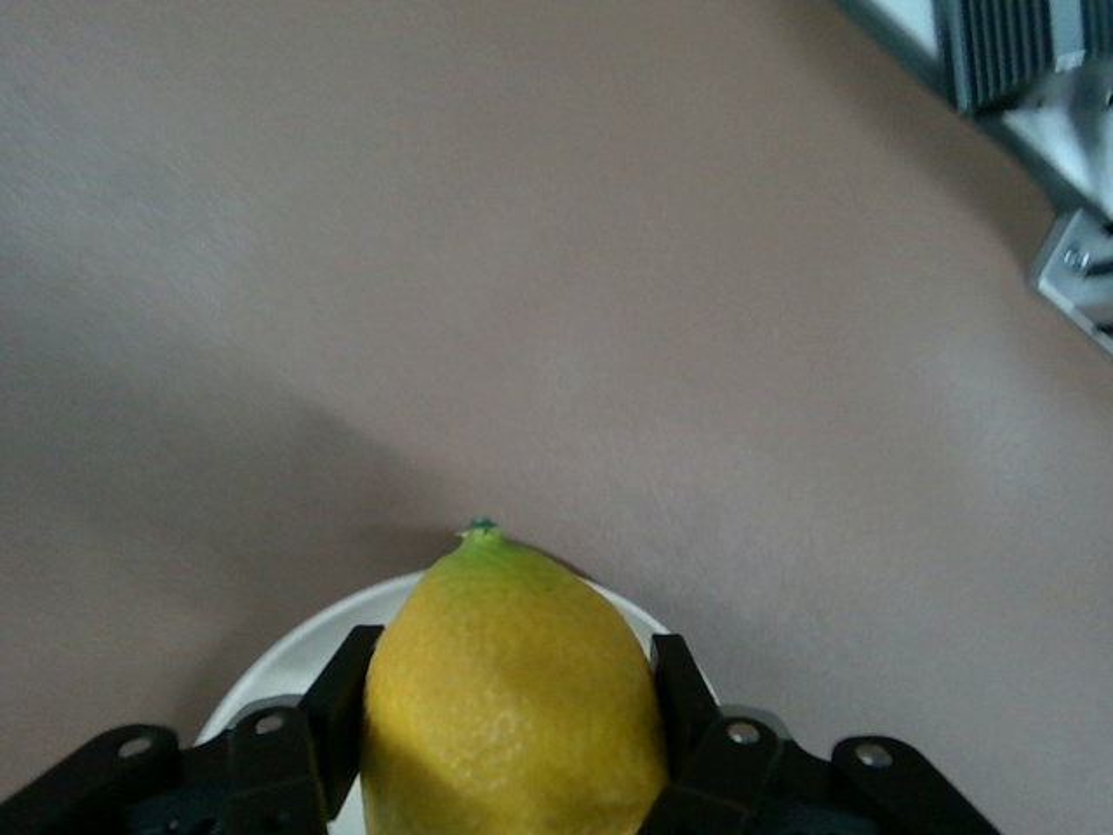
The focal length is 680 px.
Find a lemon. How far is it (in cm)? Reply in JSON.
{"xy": [512, 698], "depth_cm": 11.1}
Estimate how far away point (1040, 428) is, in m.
0.312
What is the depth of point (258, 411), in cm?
23.3
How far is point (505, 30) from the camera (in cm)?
24.9
